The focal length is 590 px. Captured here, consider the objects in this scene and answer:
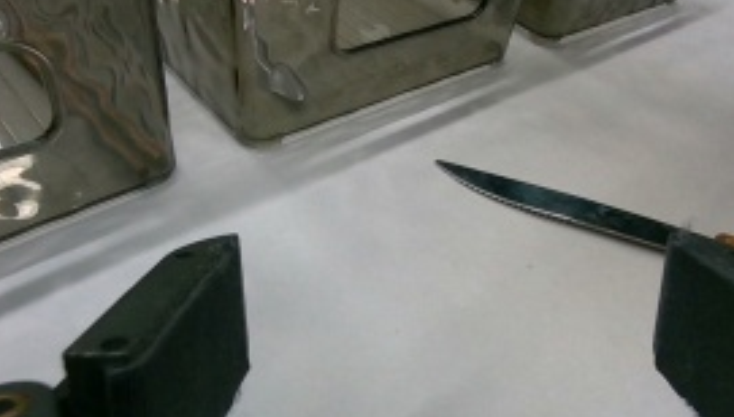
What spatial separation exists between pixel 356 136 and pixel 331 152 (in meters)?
0.015

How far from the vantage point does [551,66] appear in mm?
302

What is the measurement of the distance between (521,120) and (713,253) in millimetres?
188

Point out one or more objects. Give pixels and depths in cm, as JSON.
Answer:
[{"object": "knife", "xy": [589, 215], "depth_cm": 21.7}]

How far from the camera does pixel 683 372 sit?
0.084 m

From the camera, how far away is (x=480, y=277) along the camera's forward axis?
19.1cm

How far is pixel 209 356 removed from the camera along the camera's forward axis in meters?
0.081

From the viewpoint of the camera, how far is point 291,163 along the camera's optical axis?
223mm

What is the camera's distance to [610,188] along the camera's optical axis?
0.765ft

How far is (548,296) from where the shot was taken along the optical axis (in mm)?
188

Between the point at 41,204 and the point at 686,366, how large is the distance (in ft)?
0.573

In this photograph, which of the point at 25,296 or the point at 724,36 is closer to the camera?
the point at 25,296

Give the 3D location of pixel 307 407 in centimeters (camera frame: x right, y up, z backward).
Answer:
(-1.5, -5.2, -15.2)

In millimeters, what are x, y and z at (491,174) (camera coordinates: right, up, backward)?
(49, 13, -229)

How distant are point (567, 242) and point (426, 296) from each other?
6.1 centimetres

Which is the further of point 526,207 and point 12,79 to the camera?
point 526,207

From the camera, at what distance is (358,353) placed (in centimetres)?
16.6

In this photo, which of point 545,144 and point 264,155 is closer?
point 264,155
